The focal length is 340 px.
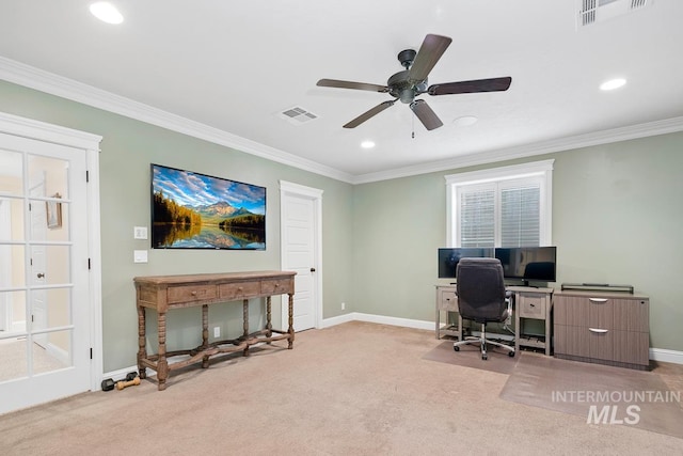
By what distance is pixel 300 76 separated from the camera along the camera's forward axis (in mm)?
2691

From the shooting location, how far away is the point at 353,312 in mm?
6008

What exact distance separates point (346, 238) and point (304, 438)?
4015 millimetres

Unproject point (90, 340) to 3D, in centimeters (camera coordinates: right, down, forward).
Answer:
(-213, 95, 286)

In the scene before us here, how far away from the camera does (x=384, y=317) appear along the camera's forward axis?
5660mm

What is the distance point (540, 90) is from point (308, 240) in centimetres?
354

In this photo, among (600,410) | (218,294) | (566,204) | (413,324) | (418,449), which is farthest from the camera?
(413,324)

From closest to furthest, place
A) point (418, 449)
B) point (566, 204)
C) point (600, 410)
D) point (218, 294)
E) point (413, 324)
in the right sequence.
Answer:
point (418, 449) → point (600, 410) → point (218, 294) → point (566, 204) → point (413, 324)

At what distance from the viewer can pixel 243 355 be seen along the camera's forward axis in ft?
12.6

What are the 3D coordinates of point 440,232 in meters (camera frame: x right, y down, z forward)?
(1.51, 0.07, 5.16)

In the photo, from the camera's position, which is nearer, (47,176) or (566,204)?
(47,176)

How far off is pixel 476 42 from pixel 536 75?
2.52ft

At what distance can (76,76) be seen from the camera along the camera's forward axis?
2.69 meters

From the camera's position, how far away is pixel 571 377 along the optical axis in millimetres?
3168

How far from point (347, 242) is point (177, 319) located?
3.19 metres

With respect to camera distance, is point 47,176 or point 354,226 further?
point 354,226

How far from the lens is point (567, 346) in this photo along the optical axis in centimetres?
367

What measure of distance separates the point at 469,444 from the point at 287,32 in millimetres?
2826

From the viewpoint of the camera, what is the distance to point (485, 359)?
12.2 ft

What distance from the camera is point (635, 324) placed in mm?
3350

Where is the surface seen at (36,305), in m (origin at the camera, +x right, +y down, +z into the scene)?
(-2.37, 0.61, 2.62)

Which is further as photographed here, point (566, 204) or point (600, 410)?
point (566, 204)

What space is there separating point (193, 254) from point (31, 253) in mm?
1306
